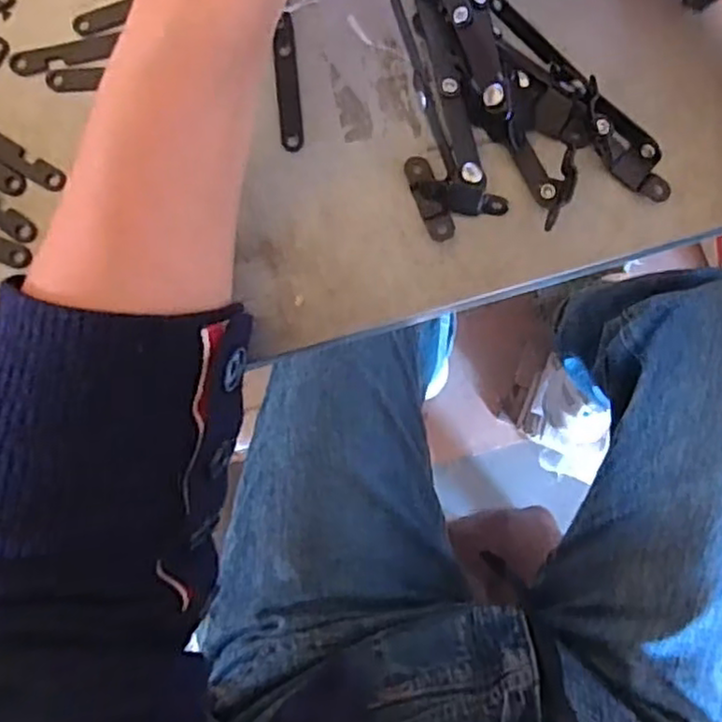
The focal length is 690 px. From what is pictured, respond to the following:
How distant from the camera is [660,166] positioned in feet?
0.821

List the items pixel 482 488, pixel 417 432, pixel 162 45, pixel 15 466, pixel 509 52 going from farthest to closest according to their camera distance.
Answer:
pixel 482 488 → pixel 417 432 → pixel 509 52 → pixel 15 466 → pixel 162 45

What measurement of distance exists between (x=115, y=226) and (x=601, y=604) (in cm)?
40.8

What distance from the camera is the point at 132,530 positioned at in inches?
8.69

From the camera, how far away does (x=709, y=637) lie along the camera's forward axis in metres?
0.439

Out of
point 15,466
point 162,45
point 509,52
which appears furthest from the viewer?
point 509,52

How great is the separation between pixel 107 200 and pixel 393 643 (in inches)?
14.09

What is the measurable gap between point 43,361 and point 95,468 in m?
0.034

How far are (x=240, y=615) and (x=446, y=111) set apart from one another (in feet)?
1.234

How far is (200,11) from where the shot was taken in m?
0.180

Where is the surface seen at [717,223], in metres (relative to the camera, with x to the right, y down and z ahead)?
(0.141, -0.054, 0.250)

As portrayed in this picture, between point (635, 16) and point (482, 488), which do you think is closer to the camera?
point (635, 16)

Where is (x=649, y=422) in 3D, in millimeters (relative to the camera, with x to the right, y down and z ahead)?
(211, 45, 481)

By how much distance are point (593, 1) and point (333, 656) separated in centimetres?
40.9

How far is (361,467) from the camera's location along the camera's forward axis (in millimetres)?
527

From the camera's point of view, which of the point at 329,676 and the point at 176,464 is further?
the point at 329,676

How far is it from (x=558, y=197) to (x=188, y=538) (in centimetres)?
17.3

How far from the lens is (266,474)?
53.4 centimetres

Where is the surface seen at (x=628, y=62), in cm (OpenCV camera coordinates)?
(10.8, -12.1, 25.5)

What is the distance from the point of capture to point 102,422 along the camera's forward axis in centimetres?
21.6

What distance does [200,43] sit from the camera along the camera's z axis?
0.606ft

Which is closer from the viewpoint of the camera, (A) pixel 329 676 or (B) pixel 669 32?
(B) pixel 669 32

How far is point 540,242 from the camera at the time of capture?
0.256m
